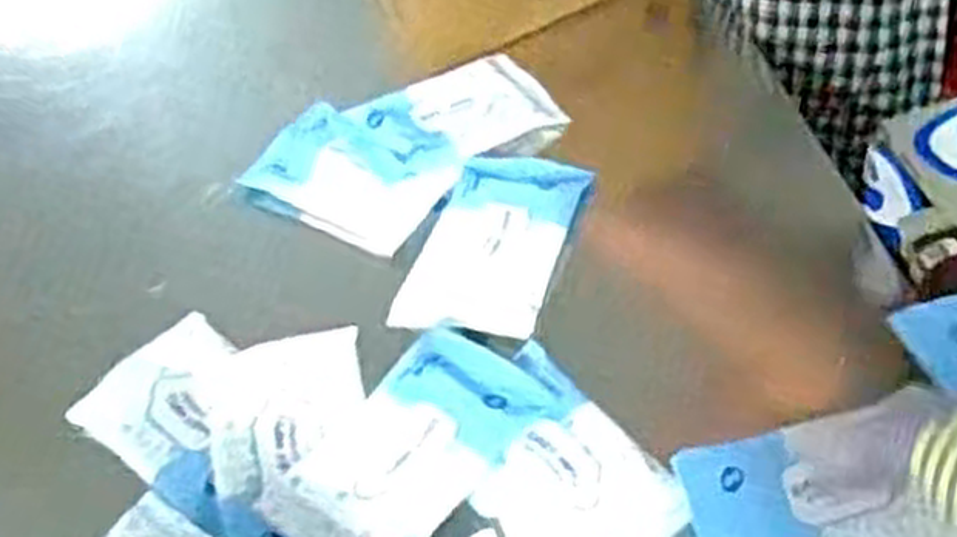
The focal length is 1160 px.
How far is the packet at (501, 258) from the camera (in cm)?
70.3
